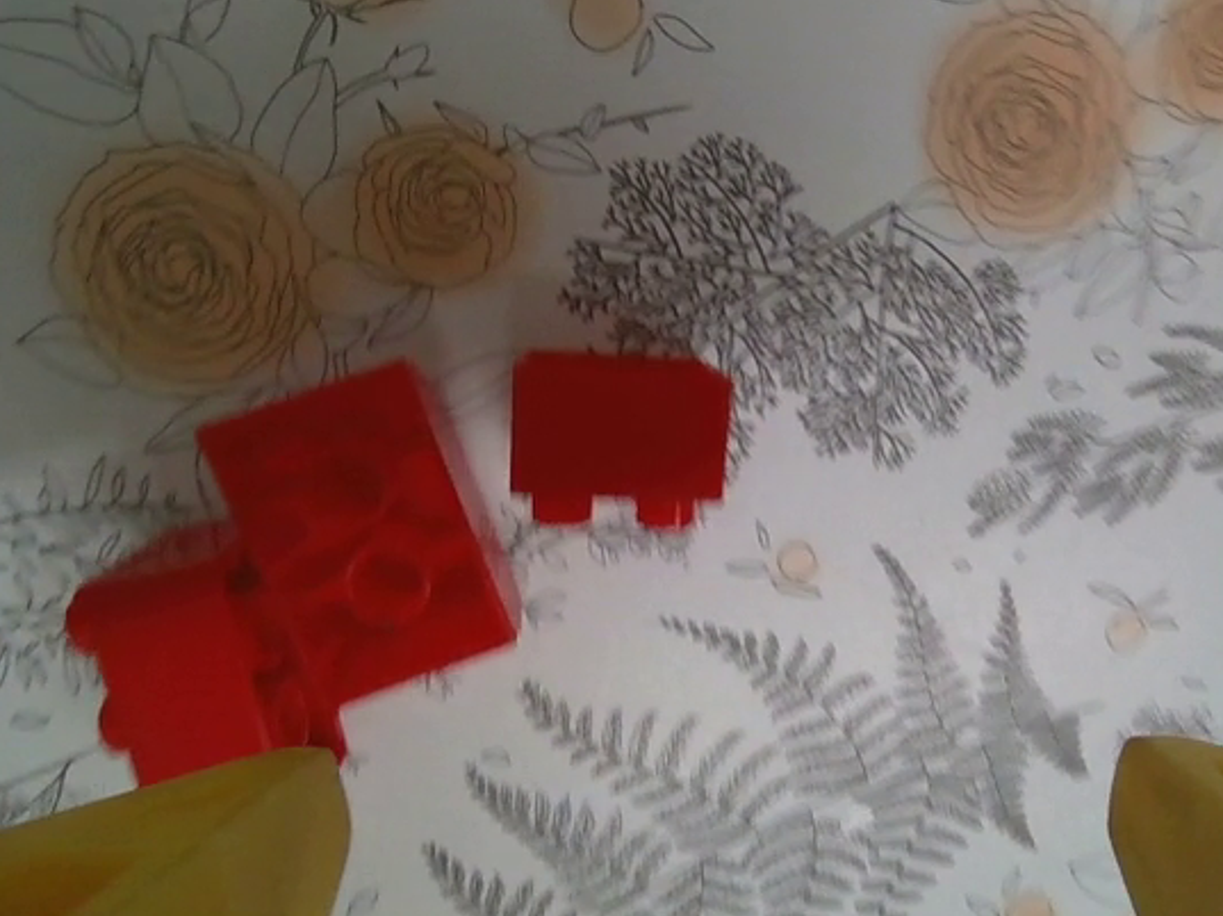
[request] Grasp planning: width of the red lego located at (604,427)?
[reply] Around 2.0 centimeters, I'd say.
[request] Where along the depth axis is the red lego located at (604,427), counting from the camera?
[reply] 12.8 centimeters.
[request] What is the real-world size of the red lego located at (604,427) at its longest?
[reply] Looks like 3.1 centimeters.
